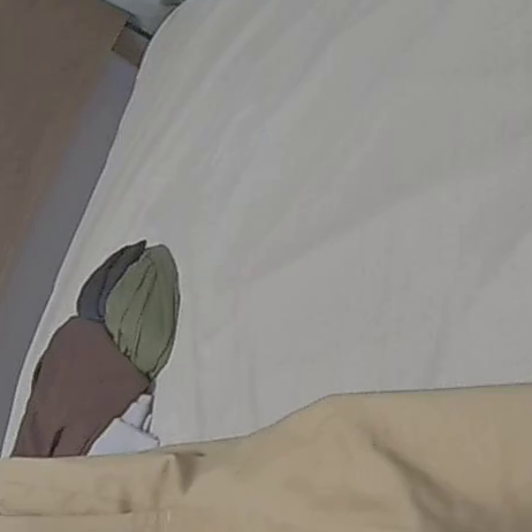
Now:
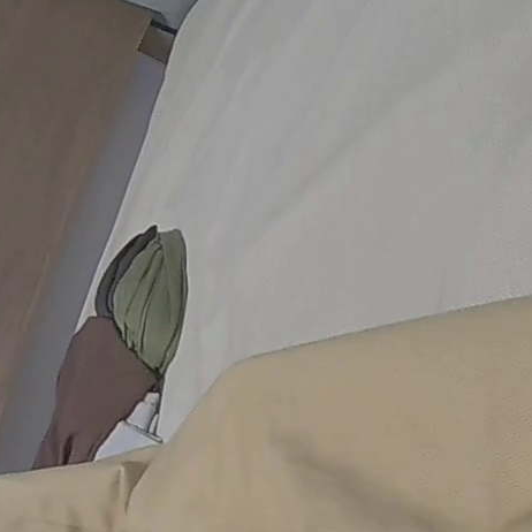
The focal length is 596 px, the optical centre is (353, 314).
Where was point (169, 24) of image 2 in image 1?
[144, 28]
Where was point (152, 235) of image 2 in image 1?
[142, 248]
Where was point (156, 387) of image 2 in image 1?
[148, 389]
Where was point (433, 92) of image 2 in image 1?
[433, 194]
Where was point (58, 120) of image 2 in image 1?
[29, 112]
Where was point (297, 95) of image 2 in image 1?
[300, 153]
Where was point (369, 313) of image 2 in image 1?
[374, 358]
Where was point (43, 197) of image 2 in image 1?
[10, 187]
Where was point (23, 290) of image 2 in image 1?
out of view
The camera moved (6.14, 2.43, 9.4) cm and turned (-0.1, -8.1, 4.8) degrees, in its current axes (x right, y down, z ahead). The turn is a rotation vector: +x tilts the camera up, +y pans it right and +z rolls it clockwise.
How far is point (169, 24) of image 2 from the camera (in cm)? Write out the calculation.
In image 1: (144, 28)
Lens distortion: too large to triangulate
Estimated depth ≈ 133.4 cm
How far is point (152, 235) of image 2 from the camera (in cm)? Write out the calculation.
In image 1: (142, 248)
Lens distortion: too large to triangulate
Estimated depth ≈ 65.0 cm
